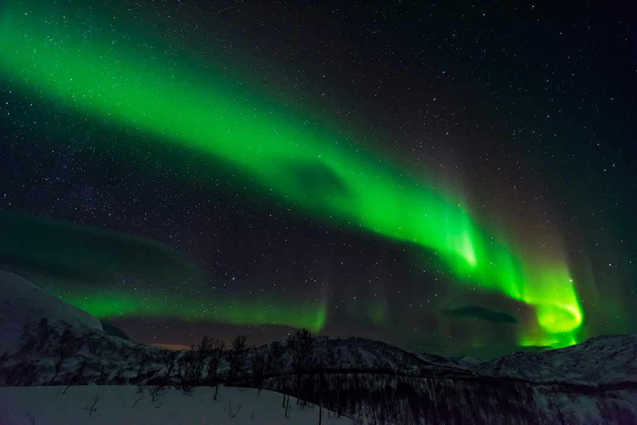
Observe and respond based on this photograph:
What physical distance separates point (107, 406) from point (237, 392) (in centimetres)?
1388

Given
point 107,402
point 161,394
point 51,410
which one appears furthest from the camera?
point 161,394

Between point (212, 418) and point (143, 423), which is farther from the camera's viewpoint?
point (212, 418)

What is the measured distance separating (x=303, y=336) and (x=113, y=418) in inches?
1569

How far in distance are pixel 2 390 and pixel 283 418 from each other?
1878cm

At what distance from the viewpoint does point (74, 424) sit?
16.6 metres

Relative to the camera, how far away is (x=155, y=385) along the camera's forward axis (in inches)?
1117

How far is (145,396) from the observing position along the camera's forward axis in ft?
76.1

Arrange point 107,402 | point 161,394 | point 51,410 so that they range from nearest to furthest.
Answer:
1. point 51,410
2. point 107,402
3. point 161,394

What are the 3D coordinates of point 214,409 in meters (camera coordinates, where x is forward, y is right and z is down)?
(24.59, -7.88, 14.93)

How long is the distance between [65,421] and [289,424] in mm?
16207

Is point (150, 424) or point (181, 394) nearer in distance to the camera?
point (150, 424)

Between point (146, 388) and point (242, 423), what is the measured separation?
326 inches

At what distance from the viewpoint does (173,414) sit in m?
21.6

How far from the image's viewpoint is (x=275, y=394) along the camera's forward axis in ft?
111

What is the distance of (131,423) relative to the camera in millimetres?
18859

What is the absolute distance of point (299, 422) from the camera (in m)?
27.8

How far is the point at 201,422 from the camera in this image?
21844 millimetres

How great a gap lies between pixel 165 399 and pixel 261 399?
10.1 m

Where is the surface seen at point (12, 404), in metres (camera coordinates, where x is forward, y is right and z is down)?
(15.73, -14.82, 9.31)

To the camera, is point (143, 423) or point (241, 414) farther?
point (241, 414)

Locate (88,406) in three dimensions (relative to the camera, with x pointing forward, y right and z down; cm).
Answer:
(1873, -1328, 1120)

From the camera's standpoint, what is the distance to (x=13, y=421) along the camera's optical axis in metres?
14.4
